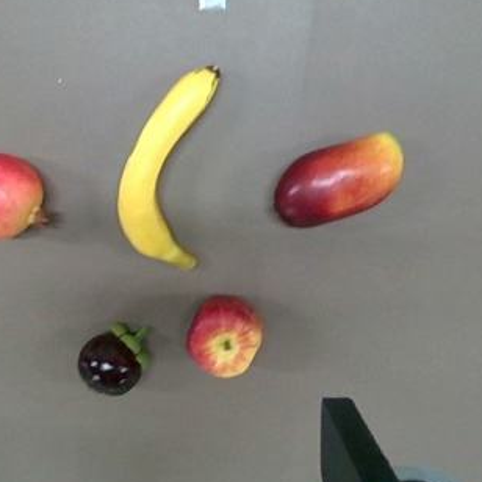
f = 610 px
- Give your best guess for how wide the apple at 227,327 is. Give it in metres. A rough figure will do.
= 0.06
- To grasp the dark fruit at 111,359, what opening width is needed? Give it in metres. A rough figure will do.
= 0.07
